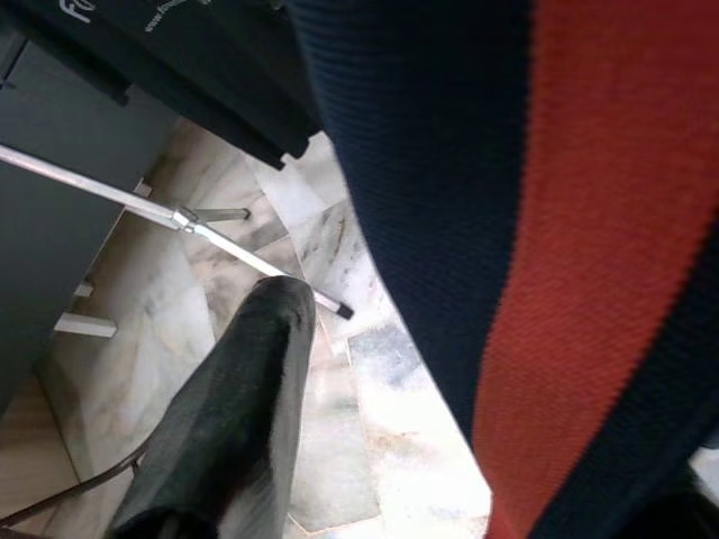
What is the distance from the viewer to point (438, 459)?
754mm

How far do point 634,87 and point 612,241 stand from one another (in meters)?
0.017

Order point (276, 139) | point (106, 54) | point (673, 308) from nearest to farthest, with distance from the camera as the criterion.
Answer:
point (673, 308)
point (106, 54)
point (276, 139)

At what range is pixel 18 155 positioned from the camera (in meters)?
0.618

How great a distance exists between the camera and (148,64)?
67.1 centimetres

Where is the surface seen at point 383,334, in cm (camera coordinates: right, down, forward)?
(3.8, 11.7, 85.0)

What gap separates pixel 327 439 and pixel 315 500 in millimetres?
112

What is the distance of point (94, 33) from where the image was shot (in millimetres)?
620

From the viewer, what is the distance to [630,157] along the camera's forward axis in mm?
49

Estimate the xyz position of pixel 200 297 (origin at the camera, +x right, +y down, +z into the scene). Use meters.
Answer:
(-0.405, 0.064, 1.134)

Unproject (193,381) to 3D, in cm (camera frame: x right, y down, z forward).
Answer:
(-2.4, 1.6, 6.5)

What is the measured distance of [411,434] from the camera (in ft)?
2.571

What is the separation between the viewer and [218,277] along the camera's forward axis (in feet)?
3.663

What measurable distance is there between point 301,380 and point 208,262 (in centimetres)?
114.0

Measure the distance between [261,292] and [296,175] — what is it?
1.004 metres

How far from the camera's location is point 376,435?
814mm

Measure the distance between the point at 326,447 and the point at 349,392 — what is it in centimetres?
11.3

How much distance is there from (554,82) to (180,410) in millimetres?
62

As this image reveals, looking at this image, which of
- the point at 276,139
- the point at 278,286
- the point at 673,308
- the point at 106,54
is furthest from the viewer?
the point at 276,139

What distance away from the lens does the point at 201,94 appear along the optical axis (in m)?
0.729

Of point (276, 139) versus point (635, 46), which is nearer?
point (635, 46)

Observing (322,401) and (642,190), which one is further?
(322,401)
